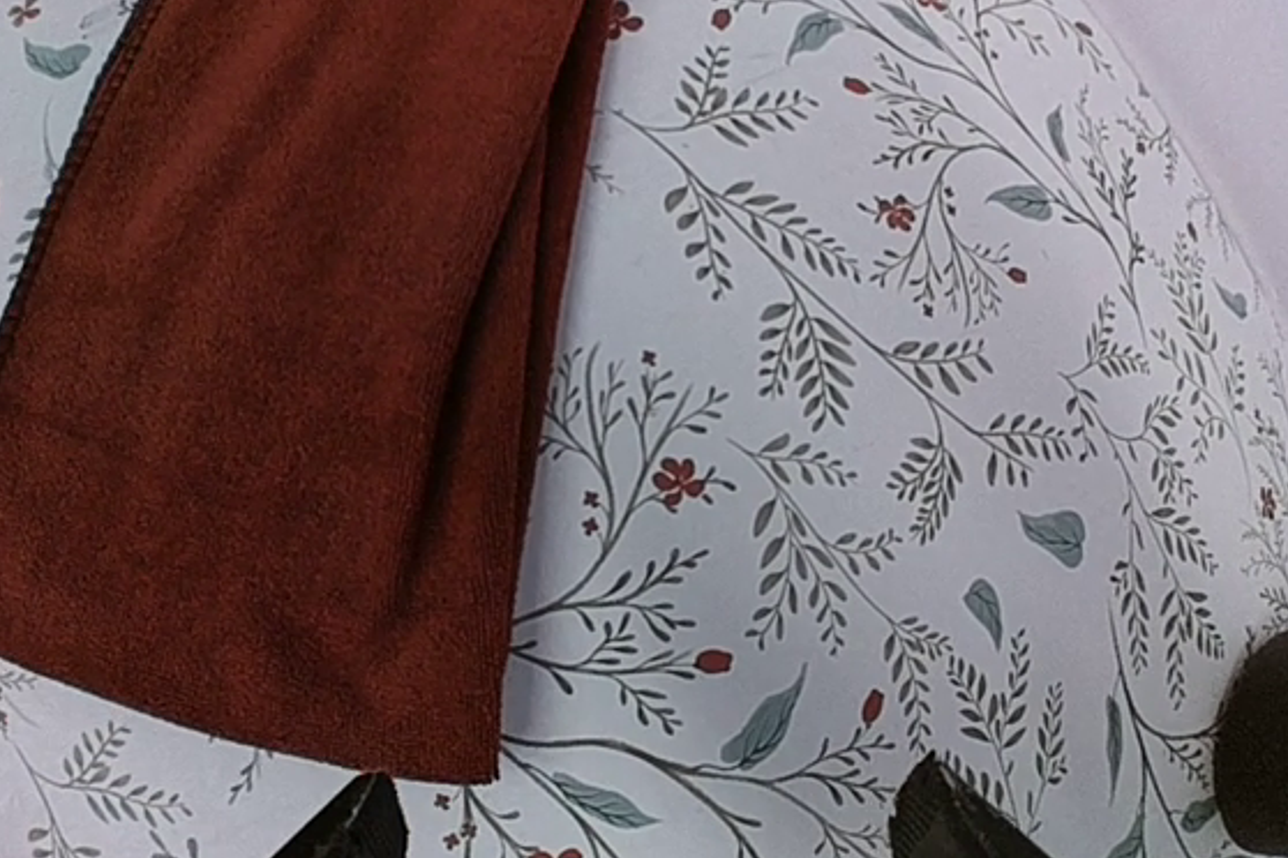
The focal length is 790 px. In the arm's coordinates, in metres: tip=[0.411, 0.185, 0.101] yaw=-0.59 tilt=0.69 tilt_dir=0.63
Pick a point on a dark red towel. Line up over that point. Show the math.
Dark red towel: at (238, 506)
Spot straight below the gripper: (547, 702)
Offset right in the picture ≈ -0.072 m
Offset up in the picture ≈ 0.045 m
Picture right, in the arm's axes = (cos(yaw), sin(yaw)) = (cos(-0.59), sin(-0.59)) = (0.831, -0.556)
Picture up, in the arm's axes = (-sin(yaw), cos(yaw)) = (0.556, 0.831)
Move = offset right · picture right + offset up · picture up = -0.072 · (0.831, -0.556) + 0.045 · (0.556, 0.831) = (-0.035, 0.077) m
Goal = tip + move = (0.411, 0.185) + (-0.035, 0.077) = (0.376, 0.262) m
Distance to move = √((-0.035)² + 0.077²) = 0.085 m
Lined up before moving (within 0.02 m)? 0.085 ≥ 0.02, so no
